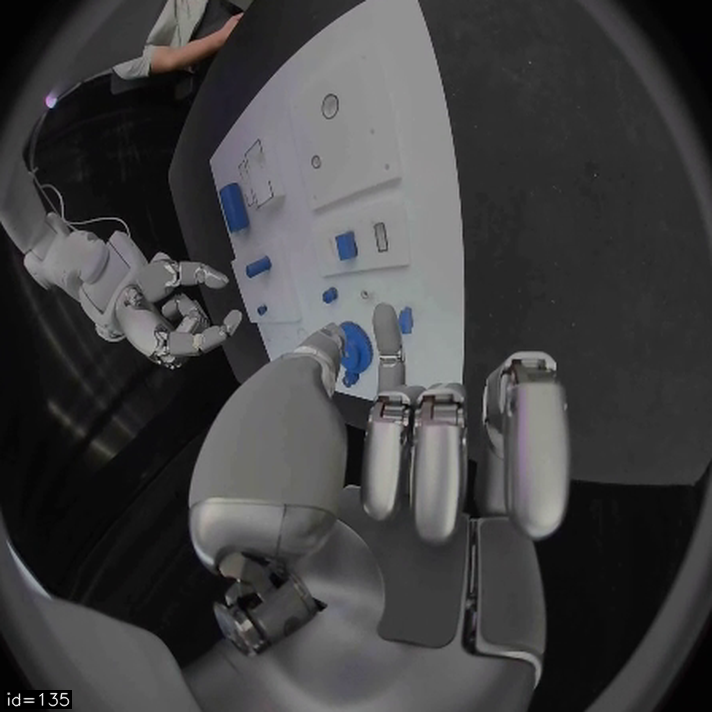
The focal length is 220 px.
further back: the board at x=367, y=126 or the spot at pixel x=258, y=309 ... the spot at pixel x=258, y=309
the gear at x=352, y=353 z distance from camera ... 265 millimetres
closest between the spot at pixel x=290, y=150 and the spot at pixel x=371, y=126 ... the spot at pixel x=371, y=126
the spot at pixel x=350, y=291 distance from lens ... 251 millimetres
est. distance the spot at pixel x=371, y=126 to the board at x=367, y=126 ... 3 millimetres
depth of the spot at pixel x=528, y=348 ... 165 millimetres
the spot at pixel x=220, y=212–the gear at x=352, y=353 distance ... 347 millimetres
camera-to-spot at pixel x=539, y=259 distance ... 135 millimetres
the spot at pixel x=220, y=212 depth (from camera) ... 337 millimetres
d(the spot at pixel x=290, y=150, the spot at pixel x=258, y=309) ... 198 millimetres
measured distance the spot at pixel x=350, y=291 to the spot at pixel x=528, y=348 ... 196 millimetres
